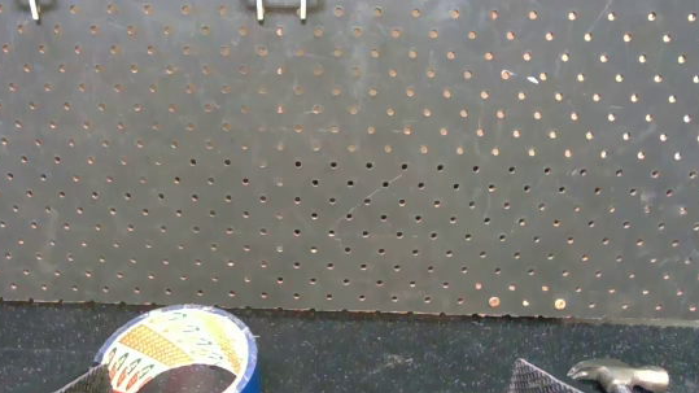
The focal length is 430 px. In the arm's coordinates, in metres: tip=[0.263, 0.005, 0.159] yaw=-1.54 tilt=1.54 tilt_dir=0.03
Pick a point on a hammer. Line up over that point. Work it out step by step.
Hammer: pixel (608, 371)
Spot straight below the gripper: below the picture
Offset right in the picture ≈ 0.186 m
Offset up in the picture ≈ 0.117 m
Picture right, in the arm's axes = (cos(yaw), sin(yaw)) = (cos(-1.54), sin(-1.54)) = (0.031, -1.000)
Picture up, in the arm's axes = (-sin(yaw), cos(yaw)) = (1.000, 0.031)
Move = offset right × picture right + offset up × picture up = 0.186 × (0.031, -1.000) + 0.117 × (1.000, 0.031) = (0.123, -0.182) m
Target = tip + move = (0.263, 0.005) + (0.123, -0.182) = (0.386, -0.177) m
Length of the move = √(0.123² + (-0.182)²) = 0.220 m
Lined up before moving (within 0.02 m)? 0.220 ≥ 0.02, so no
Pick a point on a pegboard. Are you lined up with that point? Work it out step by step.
Pegboard: pixel (389, 156)
Spot straight below the gripper: below the picture
Offset right in the picture ≈ 0.051 m
Offset up in the picture ≈ 0.218 m
Picture right, in the arm's axes = (cos(yaw), sin(yaw)) = (cos(-1.54), sin(-1.54)) = (0.031, -1.000)
Picture up, in the arm's axes = (-sin(yaw), cos(yaw)) = (1.000, 0.031)
Move = offset right × picture right + offset up × picture up = 0.051 × (0.031, -1.000) + 0.218 × (1.000, 0.031) = (0.220, -0.044) m
Target = tip + move = (0.263, 0.005) + (0.220, -0.044) = (0.483, -0.039) m
Length of the move = √(0.220² + (-0.044)²) = 0.224 m
Lined up (within 0.02 m)? 0.224 ≥ 0.02, so no
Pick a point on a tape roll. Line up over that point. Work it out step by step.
Tape roll: pixel (179, 354)
Spot straight below the gripper: below the picture
Offset right in the picture ≈ -0.089 m
Offset up in the picture ≈ 0.131 m
Picture right, in the arm's axes = (cos(yaw), sin(yaw)) = (cos(-1.54), sin(-1.54)) = (0.031, -1.000)
Picture up, in the arm's axes = (-sin(yaw), cos(yaw)) = (1.000, 0.031)
Move = offset right × picture right + offset up × picture up = -0.089 × (0.031, -1.000) + 0.131 × (1.000, 0.031) = (0.128, 0.093) m
Target = tip + move = (0.263, 0.005) + (0.128, 0.093) = (0.391, 0.098) m
Length of the move = √(0.128² + 0.093²) = 0.158 m
Lined up before moving (within 0.02 m)? 0.158 ≥ 0.02, so no
